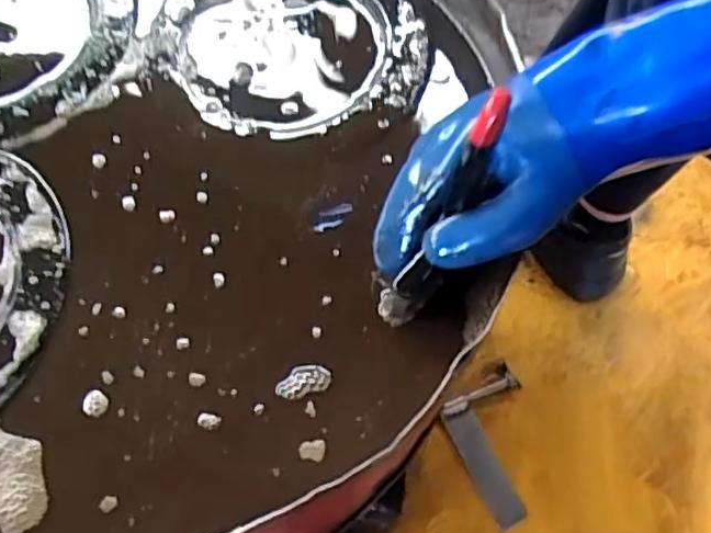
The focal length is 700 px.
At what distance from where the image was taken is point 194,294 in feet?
1.489

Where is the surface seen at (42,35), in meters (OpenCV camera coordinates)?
(-0.243, -0.180, 0.544)

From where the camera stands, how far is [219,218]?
47.8 cm

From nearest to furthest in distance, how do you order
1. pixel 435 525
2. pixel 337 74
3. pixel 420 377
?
pixel 420 377
pixel 337 74
pixel 435 525

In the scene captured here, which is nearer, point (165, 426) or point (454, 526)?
point (165, 426)

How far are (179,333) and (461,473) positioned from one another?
1.382 ft

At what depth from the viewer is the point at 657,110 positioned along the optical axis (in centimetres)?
38.5

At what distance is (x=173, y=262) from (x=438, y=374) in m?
0.186

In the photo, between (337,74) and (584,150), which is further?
(337,74)

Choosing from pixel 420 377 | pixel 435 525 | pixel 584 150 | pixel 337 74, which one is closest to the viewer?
pixel 584 150

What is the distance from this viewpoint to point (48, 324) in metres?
0.442

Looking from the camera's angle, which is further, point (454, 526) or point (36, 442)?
point (454, 526)

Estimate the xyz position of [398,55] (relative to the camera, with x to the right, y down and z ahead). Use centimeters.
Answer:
(3.3, -16.0, 52.8)

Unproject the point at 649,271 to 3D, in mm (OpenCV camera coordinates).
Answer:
(359, 6, 858)

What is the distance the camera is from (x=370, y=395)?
42.6cm

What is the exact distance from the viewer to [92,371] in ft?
1.417

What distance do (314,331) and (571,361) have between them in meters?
0.463

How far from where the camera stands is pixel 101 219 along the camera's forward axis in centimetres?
48.0

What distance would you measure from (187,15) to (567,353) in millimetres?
549

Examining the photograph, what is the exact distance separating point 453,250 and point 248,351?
143mm

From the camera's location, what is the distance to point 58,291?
45.3cm

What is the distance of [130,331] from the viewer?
0.443 metres
